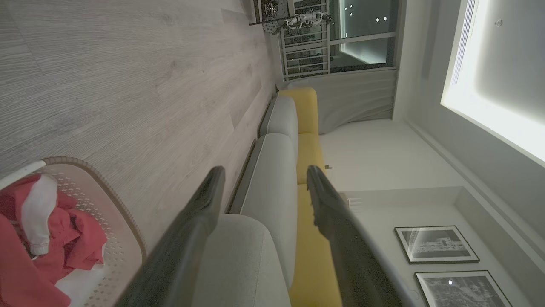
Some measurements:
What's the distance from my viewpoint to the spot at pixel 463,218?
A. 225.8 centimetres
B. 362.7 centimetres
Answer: A
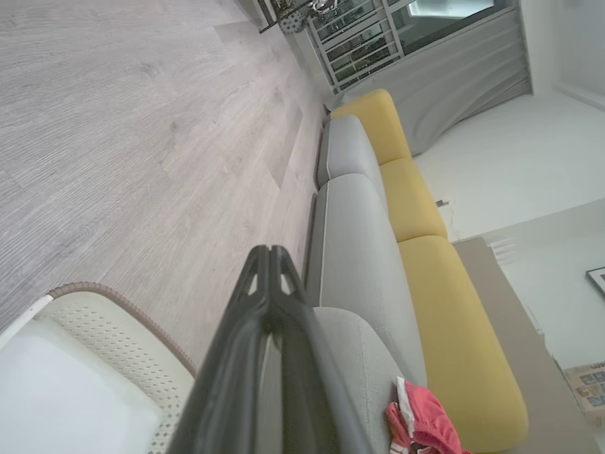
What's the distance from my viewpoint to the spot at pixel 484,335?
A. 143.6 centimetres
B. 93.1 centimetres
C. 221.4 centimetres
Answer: A
